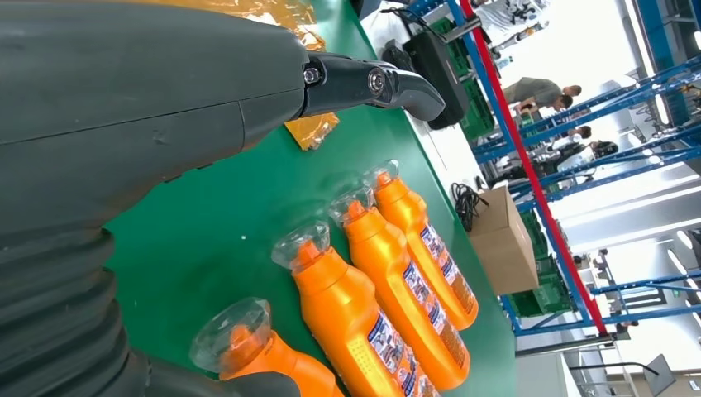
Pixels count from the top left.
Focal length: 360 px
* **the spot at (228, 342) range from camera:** 26 centimetres
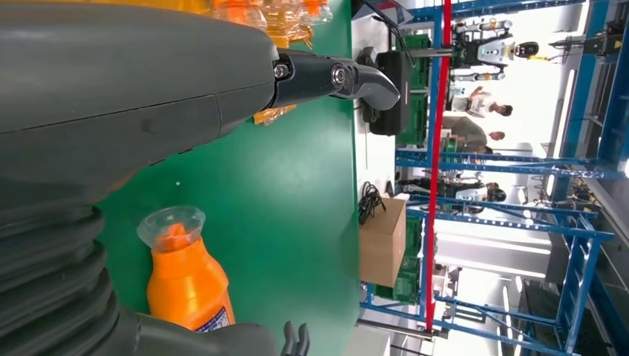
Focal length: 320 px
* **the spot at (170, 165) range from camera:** 36 centimetres
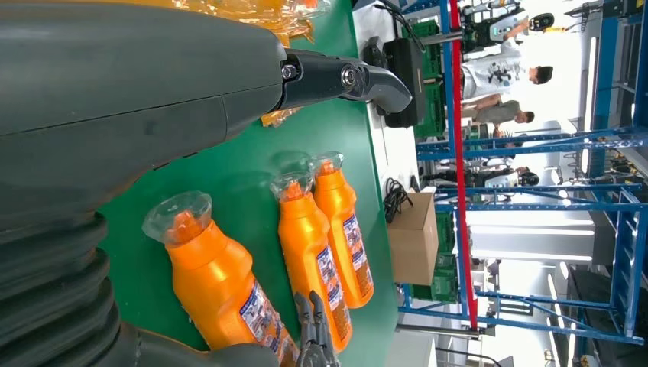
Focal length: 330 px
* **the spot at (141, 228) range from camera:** 31 centimetres
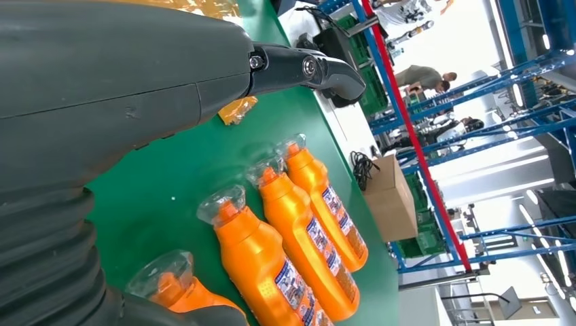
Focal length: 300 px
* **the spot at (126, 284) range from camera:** 27 centimetres
